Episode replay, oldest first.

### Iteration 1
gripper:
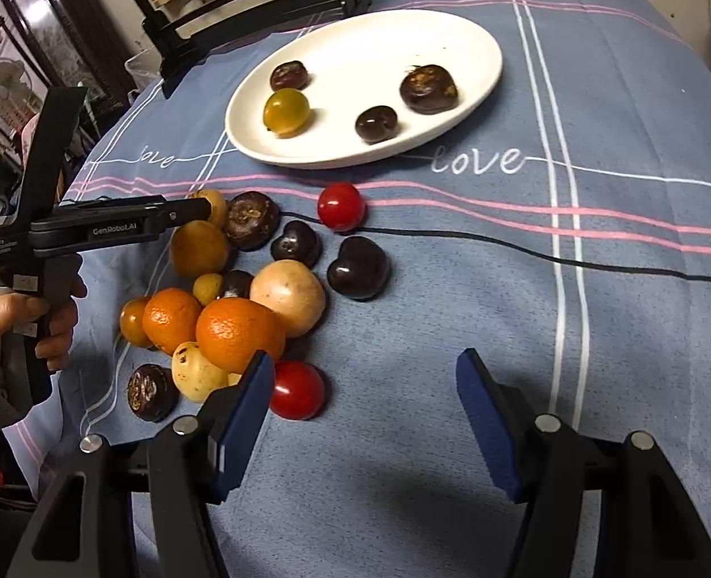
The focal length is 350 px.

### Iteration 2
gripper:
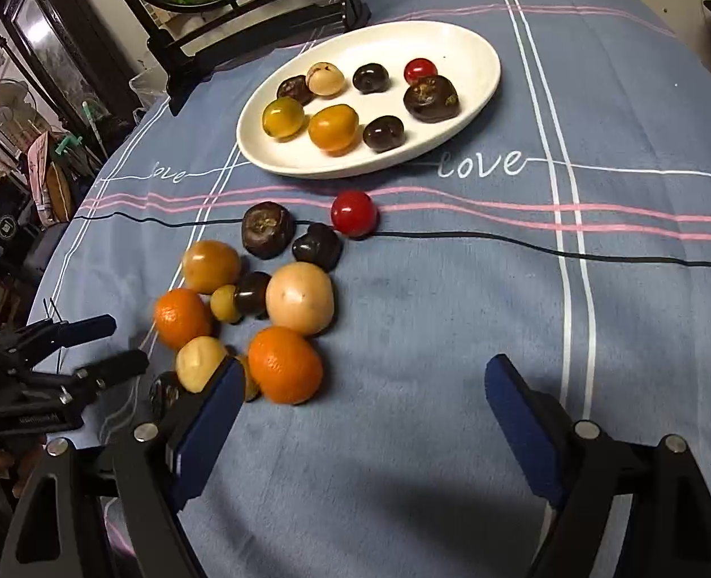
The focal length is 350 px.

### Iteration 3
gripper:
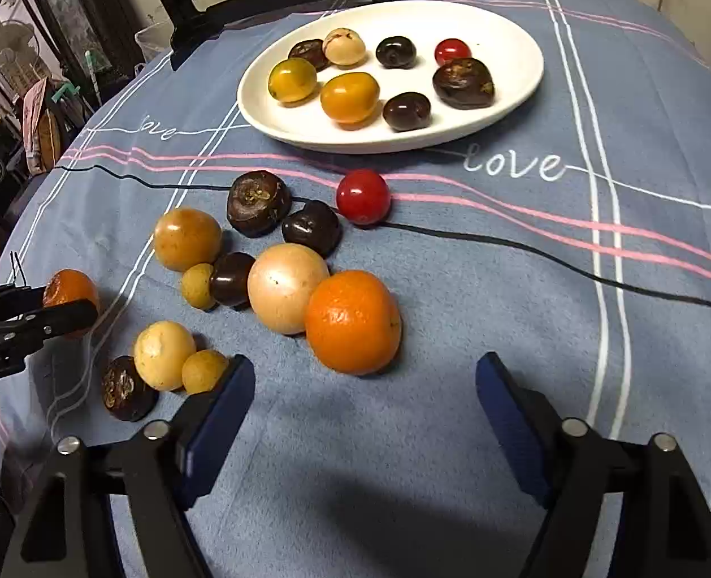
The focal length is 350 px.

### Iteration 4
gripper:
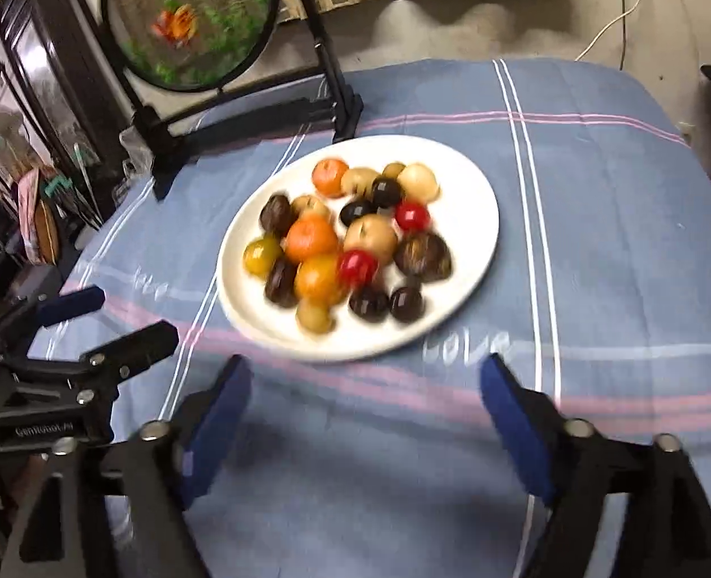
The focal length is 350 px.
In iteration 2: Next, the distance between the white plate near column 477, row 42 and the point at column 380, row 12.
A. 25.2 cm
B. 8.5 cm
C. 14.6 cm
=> A.
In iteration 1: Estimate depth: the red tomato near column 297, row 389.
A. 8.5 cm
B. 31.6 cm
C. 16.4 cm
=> C.
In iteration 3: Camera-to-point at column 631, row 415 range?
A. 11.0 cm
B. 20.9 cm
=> A.
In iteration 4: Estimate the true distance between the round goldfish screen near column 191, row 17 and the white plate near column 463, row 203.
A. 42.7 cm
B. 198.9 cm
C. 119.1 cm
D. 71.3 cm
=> A.
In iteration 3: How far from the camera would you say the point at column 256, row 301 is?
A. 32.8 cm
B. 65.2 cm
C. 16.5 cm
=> C.
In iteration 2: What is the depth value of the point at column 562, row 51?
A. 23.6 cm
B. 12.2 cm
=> A.
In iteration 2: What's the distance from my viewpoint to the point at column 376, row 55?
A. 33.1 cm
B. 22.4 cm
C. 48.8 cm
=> A.
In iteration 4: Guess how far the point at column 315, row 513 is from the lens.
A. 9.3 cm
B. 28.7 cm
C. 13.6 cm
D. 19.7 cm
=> D.
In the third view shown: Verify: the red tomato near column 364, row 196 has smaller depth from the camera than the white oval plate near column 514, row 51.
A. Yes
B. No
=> A.
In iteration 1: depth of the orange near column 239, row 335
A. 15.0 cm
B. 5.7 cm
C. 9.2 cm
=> A.
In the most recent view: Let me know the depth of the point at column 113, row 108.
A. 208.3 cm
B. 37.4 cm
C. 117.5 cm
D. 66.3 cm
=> C.
